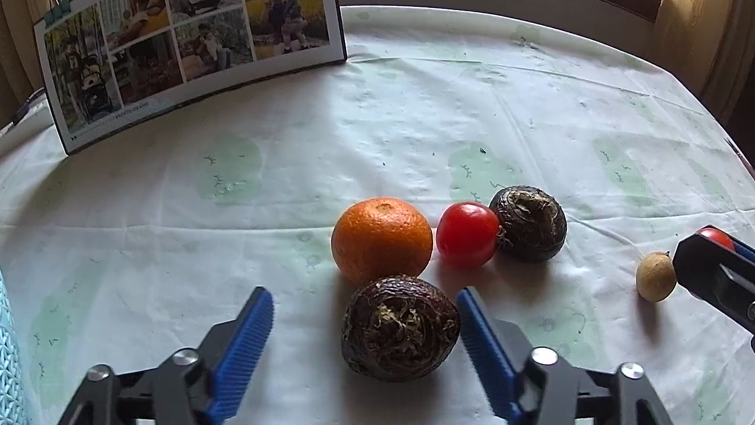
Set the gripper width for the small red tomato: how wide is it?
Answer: 27mm
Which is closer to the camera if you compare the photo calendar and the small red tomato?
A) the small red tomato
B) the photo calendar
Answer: A) the small red tomato
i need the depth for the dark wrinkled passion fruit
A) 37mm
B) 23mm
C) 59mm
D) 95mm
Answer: D) 95mm
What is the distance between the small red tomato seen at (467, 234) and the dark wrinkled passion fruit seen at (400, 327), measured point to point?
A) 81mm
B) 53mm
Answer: B) 53mm
